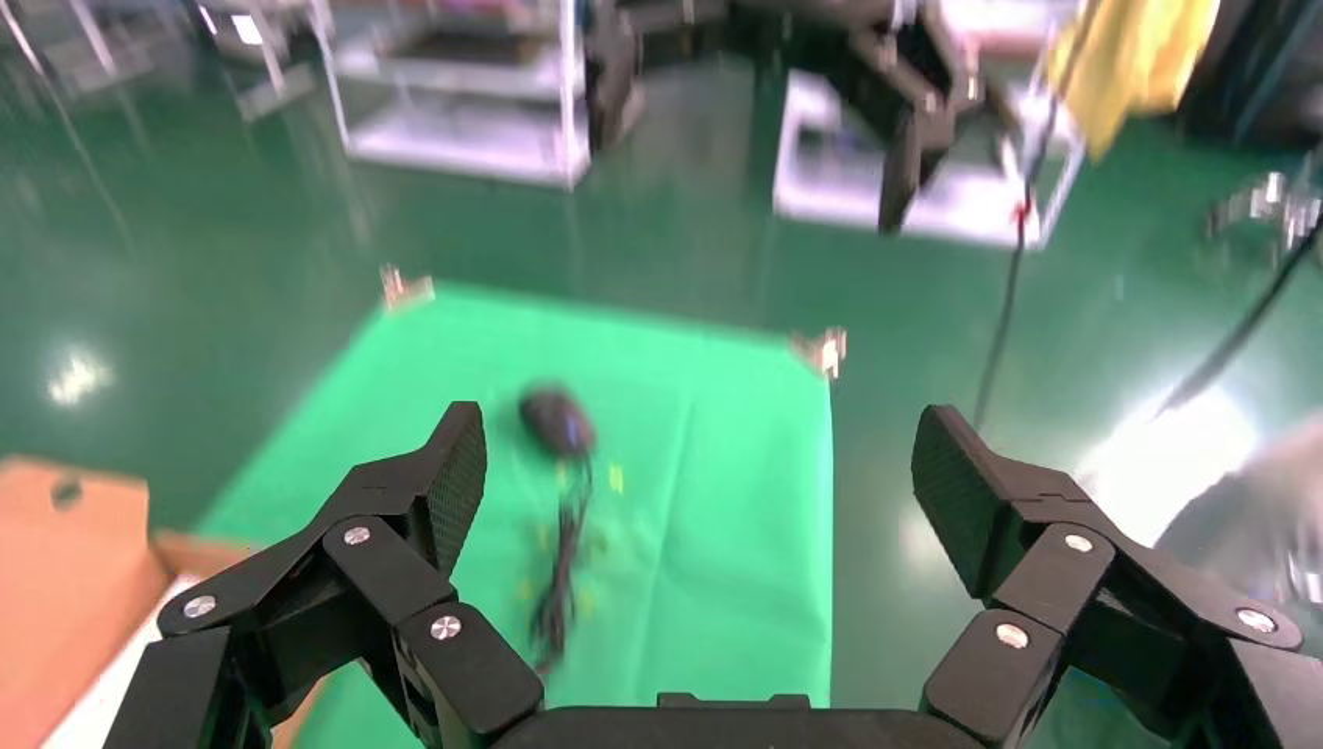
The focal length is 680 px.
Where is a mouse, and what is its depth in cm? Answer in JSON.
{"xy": [553, 414], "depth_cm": 65.5}
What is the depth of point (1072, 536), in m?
0.106
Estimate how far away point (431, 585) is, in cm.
9.4
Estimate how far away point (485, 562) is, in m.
0.570
